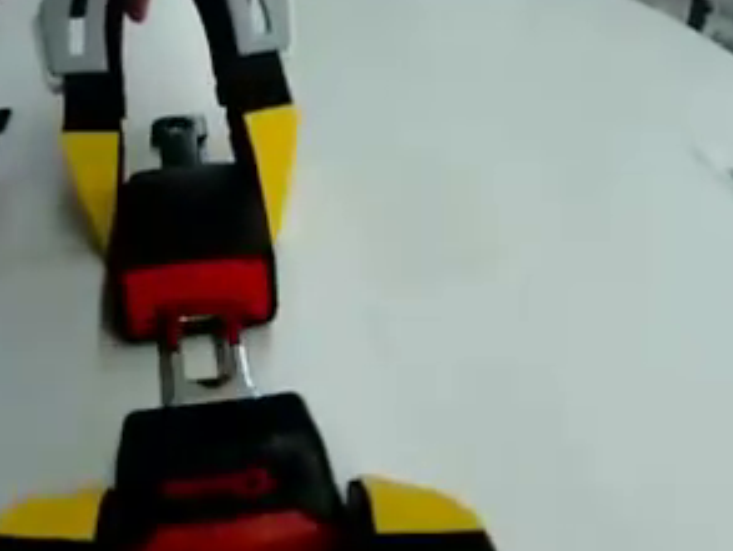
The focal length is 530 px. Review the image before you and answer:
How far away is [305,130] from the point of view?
0.272 m

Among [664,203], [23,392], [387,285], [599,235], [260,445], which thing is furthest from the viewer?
[664,203]

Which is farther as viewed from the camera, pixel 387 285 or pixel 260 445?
pixel 387 285

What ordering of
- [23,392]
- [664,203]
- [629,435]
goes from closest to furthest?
1. [23,392]
2. [629,435]
3. [664,203]

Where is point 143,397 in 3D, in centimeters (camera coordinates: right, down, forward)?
(-6.4, 3.7, 14.1)

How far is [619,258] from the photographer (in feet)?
0.745

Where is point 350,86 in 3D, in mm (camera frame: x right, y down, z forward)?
(-6, -121, 326)

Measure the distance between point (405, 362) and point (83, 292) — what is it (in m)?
0.113

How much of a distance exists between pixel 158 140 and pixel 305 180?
79mm

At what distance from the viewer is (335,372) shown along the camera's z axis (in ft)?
0.525

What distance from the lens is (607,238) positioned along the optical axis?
0.778 feet

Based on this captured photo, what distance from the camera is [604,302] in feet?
0.666

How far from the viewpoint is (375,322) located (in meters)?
0.178

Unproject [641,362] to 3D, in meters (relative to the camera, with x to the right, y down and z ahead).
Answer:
(0.108, 0.033, 0.182)

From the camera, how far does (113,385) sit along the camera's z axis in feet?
0.466

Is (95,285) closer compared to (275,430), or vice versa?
(275,430)

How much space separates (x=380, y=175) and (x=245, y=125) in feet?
0.277

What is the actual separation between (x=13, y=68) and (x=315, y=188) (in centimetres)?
29.0

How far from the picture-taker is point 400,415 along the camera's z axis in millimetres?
153

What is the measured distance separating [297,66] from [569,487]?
12.15 inches

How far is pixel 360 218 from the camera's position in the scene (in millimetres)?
220

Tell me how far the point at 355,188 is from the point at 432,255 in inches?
2.05

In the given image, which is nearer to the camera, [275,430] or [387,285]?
[275,430]
